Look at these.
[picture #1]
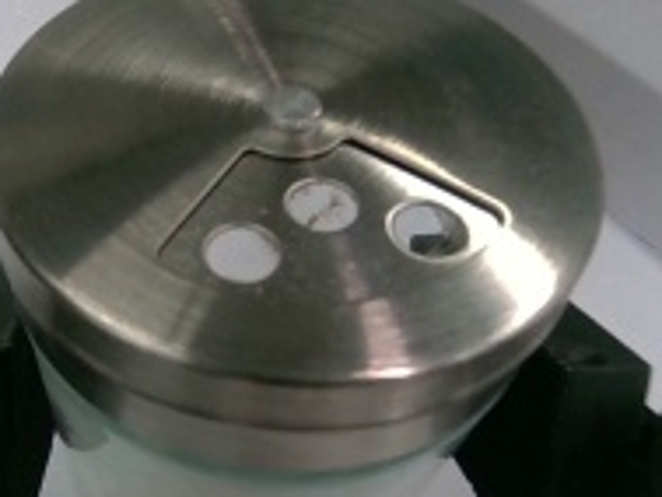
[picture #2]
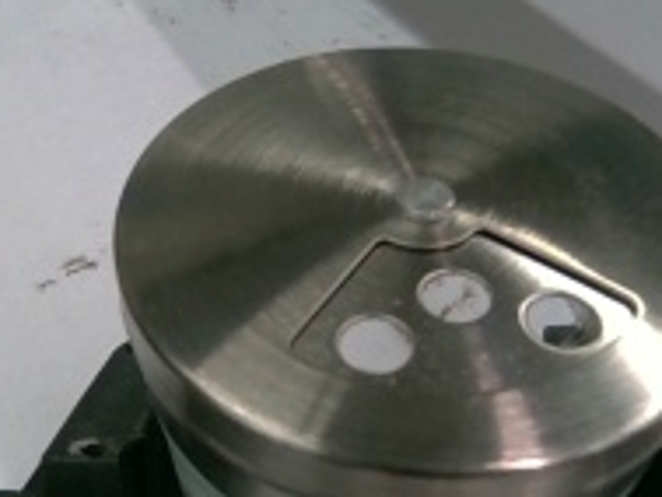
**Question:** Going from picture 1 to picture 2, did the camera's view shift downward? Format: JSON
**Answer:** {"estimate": "no"}

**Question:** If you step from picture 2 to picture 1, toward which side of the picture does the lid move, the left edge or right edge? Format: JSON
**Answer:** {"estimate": "left edge"}

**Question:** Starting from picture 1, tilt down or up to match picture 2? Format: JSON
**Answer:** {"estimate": "up"}

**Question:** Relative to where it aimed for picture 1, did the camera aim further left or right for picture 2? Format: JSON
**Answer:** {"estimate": "left"}

